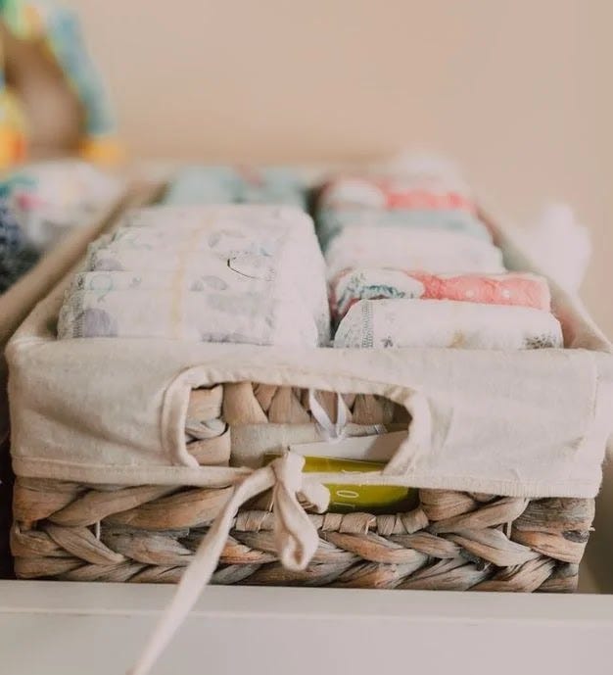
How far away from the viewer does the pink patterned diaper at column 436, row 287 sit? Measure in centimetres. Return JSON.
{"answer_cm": 58.6}

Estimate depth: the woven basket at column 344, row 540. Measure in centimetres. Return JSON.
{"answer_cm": 53.2}

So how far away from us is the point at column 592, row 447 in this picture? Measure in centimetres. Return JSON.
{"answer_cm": 52.1}

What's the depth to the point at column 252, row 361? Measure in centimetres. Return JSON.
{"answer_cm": 50.7}

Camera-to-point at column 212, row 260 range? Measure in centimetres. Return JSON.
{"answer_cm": 55.9}

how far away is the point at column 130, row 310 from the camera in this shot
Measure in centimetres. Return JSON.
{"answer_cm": 53.0}

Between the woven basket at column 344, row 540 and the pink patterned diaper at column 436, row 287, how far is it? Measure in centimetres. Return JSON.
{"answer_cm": 13.2}

